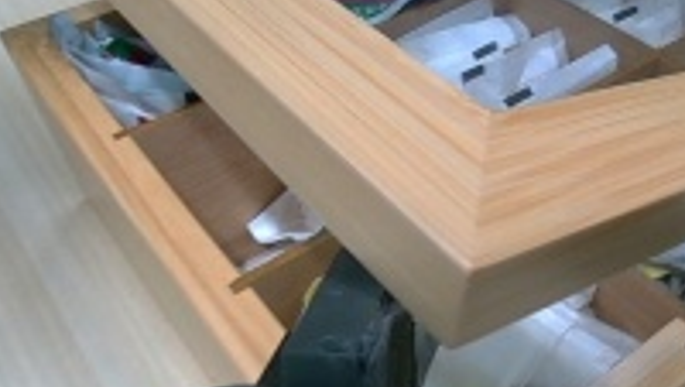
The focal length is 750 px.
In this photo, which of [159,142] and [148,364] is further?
[148,364]

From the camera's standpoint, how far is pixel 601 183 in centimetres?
7.9

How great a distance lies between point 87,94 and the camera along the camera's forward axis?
0.236 meters

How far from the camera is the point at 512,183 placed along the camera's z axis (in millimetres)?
76

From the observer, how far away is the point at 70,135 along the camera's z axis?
0.738ft

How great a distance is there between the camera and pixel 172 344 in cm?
25.7

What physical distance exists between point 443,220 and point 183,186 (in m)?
0.177

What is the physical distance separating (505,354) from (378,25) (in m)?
0.122

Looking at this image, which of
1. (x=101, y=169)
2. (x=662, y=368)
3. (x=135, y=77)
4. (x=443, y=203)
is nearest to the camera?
(x=443, y=203)

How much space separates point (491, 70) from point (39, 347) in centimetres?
17.3

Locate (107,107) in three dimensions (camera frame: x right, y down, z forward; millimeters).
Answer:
(-65, -24, 232)

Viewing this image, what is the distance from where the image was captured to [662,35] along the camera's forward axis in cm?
25.2

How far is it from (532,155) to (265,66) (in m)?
0.035

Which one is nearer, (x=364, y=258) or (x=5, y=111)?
(x=364, y=258)

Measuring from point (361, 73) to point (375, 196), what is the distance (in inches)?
1.01

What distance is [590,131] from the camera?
0.291ft

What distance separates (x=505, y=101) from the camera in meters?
0.205

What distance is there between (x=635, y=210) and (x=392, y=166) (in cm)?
2.6

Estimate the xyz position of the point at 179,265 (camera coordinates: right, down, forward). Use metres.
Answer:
(-0.036, 0.017, 0.180)

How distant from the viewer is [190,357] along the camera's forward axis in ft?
0.826

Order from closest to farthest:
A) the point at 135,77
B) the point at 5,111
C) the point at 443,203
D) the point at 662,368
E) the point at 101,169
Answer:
the point at 443,203 → the point at 662,368 → the point at 101,169 → the point at 135,77 → the point at 5,111

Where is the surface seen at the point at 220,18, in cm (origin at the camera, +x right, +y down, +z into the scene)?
(-1.5, -2.3, 10.6)

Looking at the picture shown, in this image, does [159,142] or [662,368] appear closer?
[662,368]
